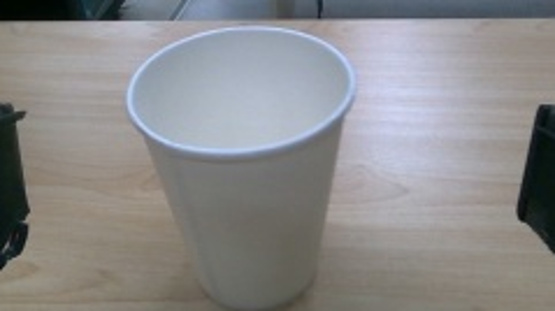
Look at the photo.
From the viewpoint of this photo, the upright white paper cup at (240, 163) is 139 mm away.
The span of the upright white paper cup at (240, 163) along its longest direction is 101 mm.
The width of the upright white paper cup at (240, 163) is 61 mm.
